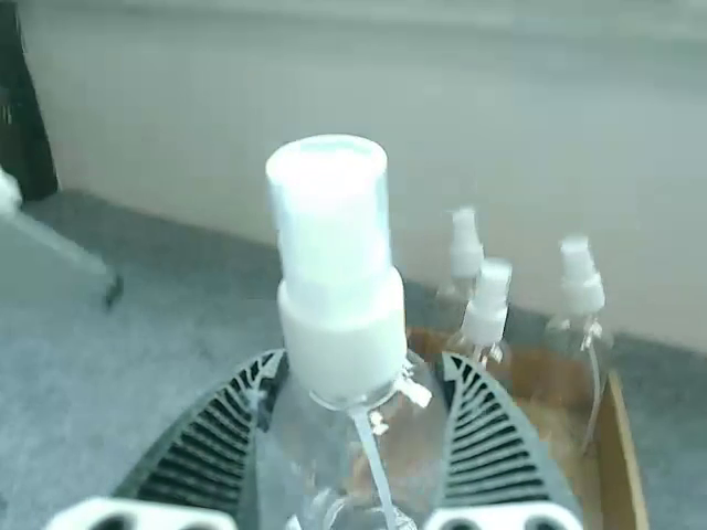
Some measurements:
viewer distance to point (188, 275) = 0.535 metres.
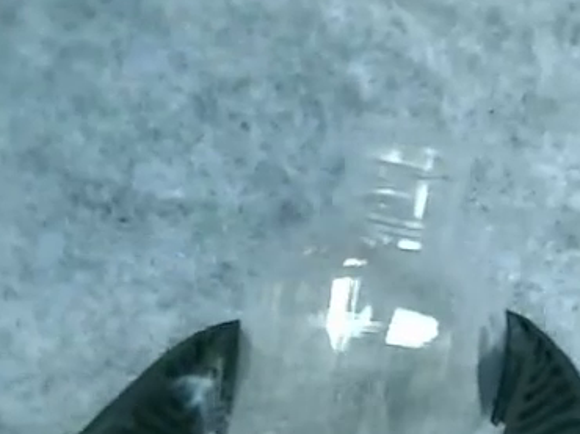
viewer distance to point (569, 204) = 0.120 metres.
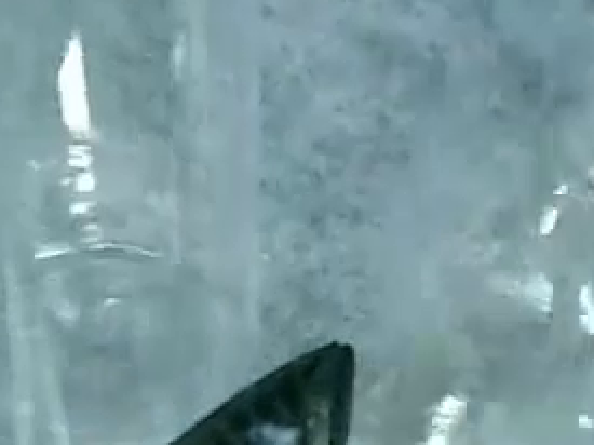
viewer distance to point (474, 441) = 0.157 metres.
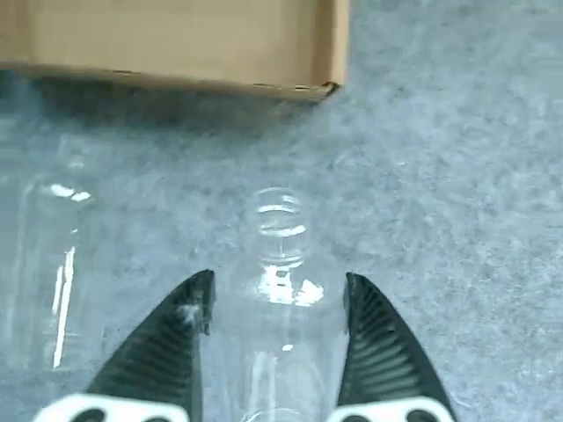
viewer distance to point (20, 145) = 0.202 metres.
